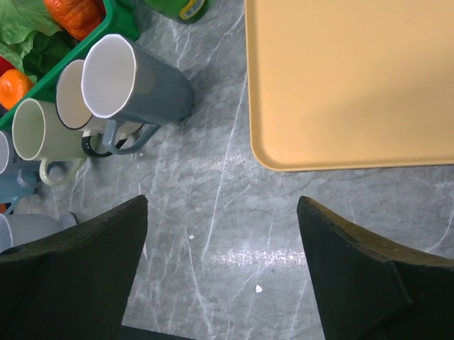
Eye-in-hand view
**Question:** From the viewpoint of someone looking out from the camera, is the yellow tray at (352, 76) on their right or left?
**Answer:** right

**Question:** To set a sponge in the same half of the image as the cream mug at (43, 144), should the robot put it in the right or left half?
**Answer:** left

